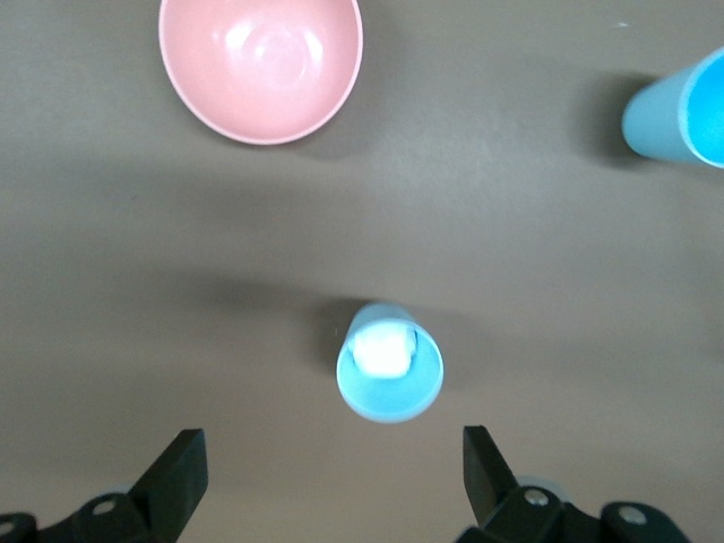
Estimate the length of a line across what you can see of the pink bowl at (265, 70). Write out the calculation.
True size ≈ 12.6 cm
Edge pixels: (167, 72), (358, 72)
Size in pixels = 358 − 167 = 191 px
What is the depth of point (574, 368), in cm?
40.3
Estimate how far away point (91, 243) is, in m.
0.367
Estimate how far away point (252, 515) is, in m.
0.432
